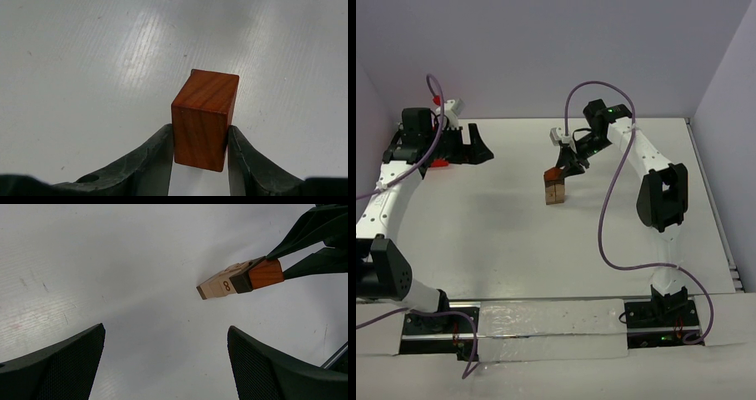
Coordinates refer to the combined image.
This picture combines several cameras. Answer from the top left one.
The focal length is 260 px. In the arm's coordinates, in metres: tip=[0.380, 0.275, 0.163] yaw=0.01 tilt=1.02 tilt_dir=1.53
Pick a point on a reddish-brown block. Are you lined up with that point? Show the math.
Reddish-brown block: at (203, 115)
Spot straight below the gripper: (200, 131)
Gap right in the image ≈ 0.000 m
Gap up in the image ≈ 0.007 m
Image right, in the arm's axes = (cos(yaw), sin(yaw)) = (cos(0.01), sin(0.01)) = (1.000, 0.010)
Image up, in the arm's axes = (-sin(yaw), cos(yaw)) = (-0.010, 1.000)
Move = gap right · image right + gap up · image up = 0.000 · (1.000, 0.010) + 0.007 · (-0.010, 1.000) = (0.000, 0.007) m
Target = tip + move = (0.380, 0.275) + (0.000, 0.007) = (0.380, 0.282) m
Length of the move = √(0.000² + 0.007²) = 0.007 m
Lined up (within 0.02 m)? 0.007 < 0.02, so yes
